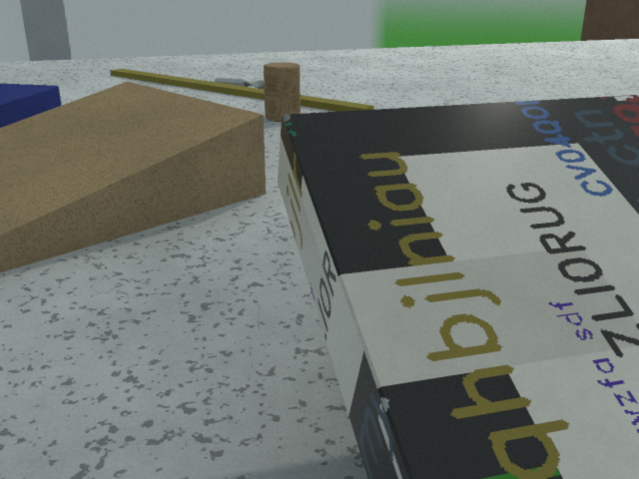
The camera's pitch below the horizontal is 23°.
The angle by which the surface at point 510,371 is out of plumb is 68°.
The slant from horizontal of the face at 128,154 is 11°.
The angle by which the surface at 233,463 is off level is 0°.
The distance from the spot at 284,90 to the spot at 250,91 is 9.3 centimeters.
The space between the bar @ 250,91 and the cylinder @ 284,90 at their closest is 2.8 centimeters.
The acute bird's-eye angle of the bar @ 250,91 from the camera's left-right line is 37°.
